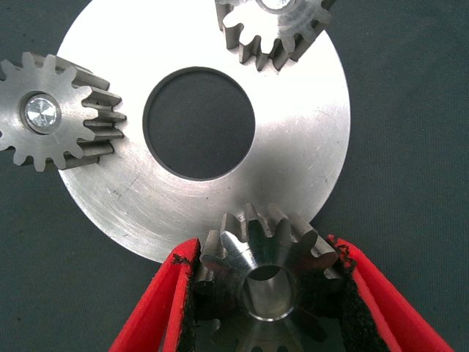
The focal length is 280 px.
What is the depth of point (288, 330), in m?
0.078
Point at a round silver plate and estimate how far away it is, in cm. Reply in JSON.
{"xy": [150, 209], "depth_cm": 13.2}
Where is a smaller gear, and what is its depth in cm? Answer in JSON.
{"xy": [277, 29], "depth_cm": 9.5}
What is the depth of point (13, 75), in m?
0.097
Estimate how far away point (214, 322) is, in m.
0.080
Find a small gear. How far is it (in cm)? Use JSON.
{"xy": [57, 116], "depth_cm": 10.0}
